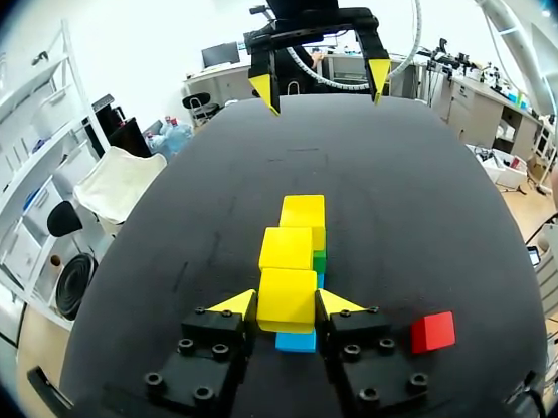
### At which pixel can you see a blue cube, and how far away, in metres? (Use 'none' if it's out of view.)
(296, 343), 0.137 meters

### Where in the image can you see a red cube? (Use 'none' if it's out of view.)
(433, 331)

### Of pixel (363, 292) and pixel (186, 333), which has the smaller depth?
pixel (186, 333)

